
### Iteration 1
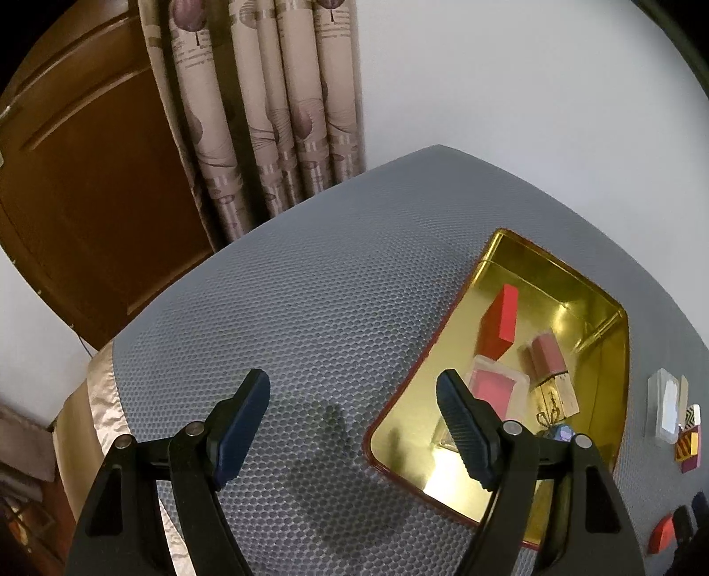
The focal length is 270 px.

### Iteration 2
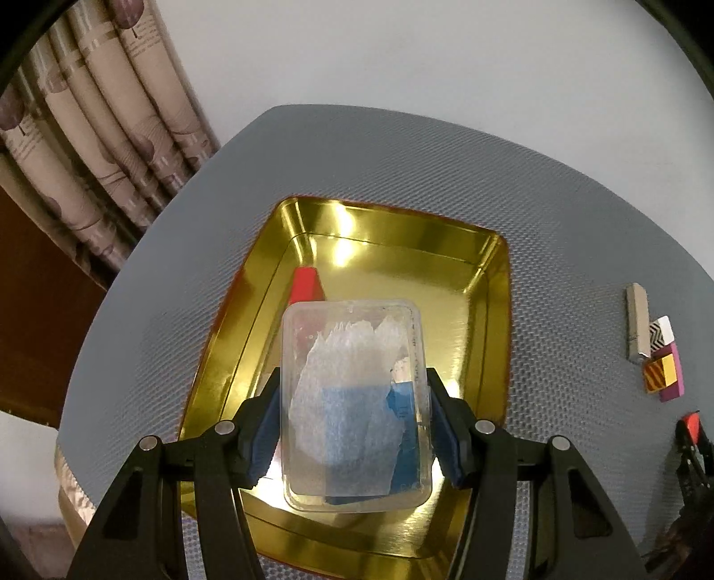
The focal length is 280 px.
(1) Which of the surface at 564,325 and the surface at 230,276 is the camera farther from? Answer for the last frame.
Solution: the surface at 230,276

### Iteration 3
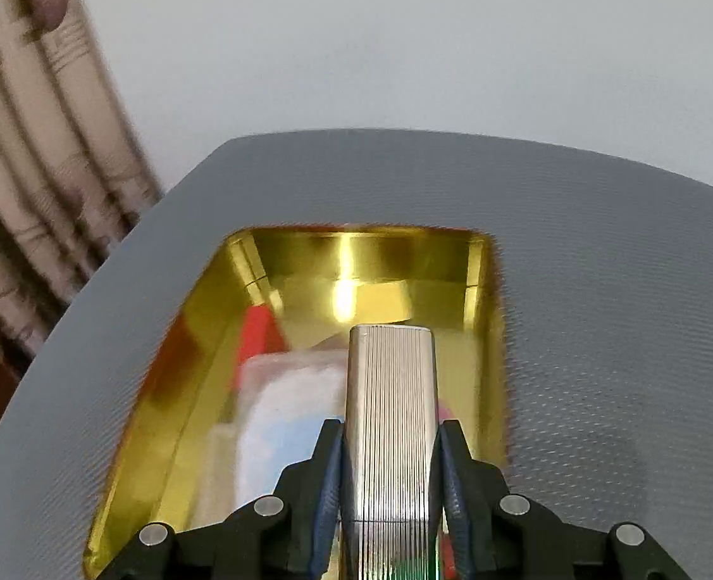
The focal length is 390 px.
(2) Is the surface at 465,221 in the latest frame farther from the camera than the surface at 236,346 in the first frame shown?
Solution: yep
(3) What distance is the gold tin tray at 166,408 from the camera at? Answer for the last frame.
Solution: 21.1cm
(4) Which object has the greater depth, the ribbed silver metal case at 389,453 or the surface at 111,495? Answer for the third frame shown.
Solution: the surface at 111,495
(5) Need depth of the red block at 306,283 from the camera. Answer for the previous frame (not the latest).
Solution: 18.6cm
